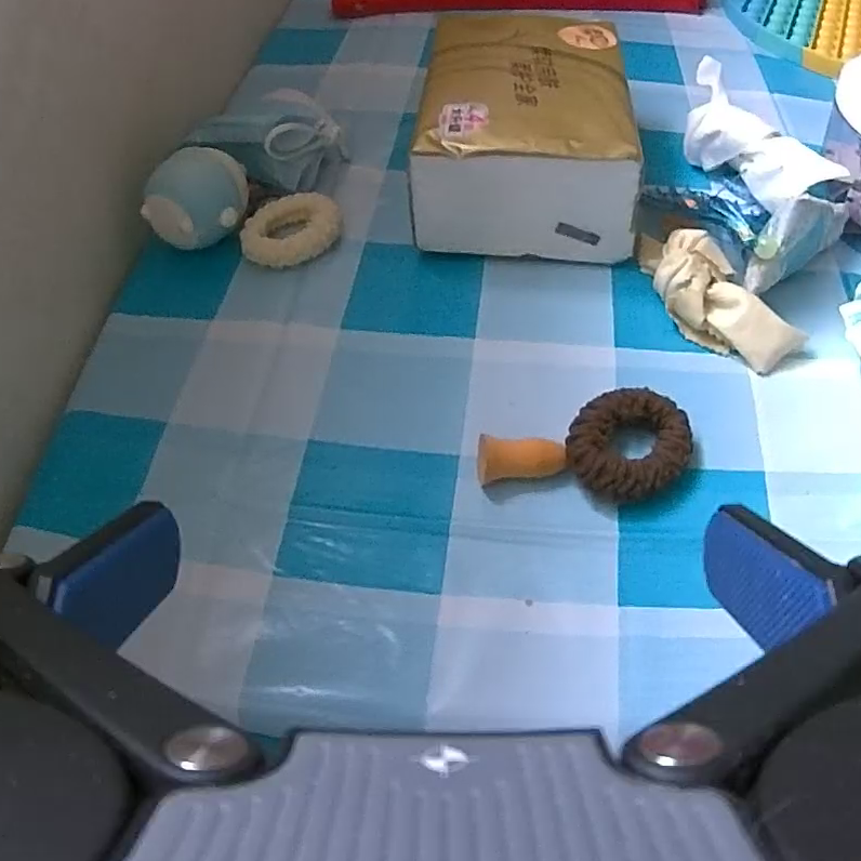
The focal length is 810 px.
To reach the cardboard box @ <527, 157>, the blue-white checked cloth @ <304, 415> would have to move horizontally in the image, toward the right.
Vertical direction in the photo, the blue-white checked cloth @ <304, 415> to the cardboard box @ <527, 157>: up.
